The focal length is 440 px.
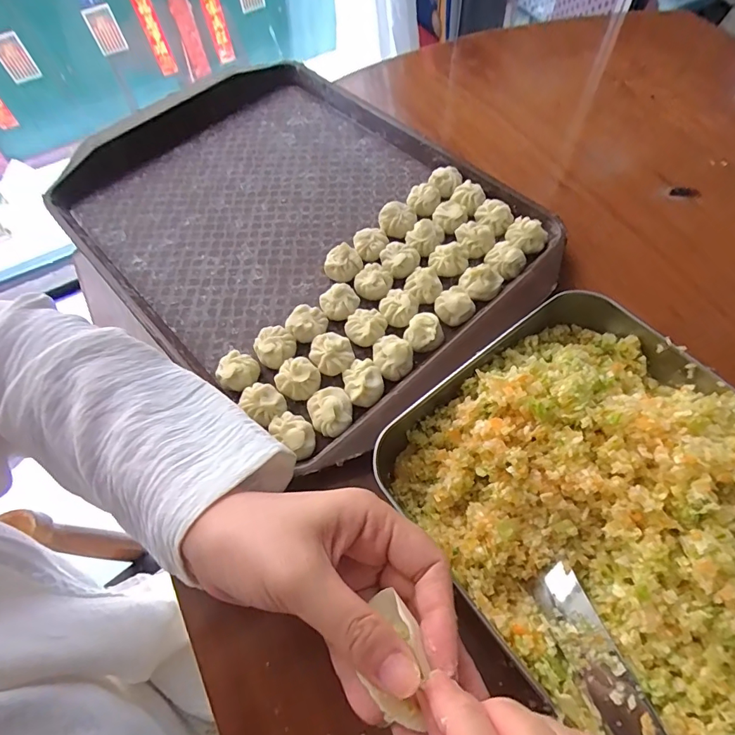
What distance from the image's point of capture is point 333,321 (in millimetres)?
339

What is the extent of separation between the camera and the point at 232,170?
17.46 inches

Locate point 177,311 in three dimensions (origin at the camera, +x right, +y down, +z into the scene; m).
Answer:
(-0.154, -0.045, 0.360)

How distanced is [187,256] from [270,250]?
7.4cm

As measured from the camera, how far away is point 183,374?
29.3 cm

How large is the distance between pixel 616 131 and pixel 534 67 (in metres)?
0.14

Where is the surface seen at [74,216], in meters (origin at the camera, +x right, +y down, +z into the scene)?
(-0.281, -0.145, 0.426)

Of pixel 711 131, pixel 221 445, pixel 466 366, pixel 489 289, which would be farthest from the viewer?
pixel 711 131

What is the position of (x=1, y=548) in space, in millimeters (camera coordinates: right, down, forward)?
(-232, 115, 282)

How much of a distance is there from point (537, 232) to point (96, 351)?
32.9 centimetres

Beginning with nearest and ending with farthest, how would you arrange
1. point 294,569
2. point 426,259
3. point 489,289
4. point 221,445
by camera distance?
point 294,569 → point 221,445 → point 489,289 → point 426,259

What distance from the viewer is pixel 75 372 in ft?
0.86

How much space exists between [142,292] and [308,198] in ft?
0.55

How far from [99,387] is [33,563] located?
0.15 m

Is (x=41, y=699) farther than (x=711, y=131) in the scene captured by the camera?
No

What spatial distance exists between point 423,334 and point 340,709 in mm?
225

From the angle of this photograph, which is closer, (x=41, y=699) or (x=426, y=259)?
(x=41, y=699)

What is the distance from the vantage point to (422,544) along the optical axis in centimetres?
20.7

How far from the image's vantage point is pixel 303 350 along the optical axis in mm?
326

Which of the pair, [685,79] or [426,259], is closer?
[426,259]

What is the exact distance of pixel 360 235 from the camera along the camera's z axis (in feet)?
1.20

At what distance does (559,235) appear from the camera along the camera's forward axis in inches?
14.06

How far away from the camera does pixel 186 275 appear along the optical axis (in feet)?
1.24
